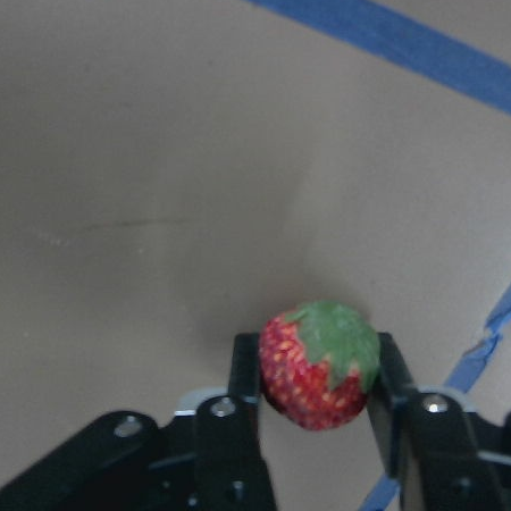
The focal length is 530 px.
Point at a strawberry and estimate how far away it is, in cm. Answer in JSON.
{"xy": [318, 349], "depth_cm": 13.1}
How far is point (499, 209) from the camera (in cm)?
14.1
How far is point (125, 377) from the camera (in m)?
0.15
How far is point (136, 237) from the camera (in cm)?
13.3
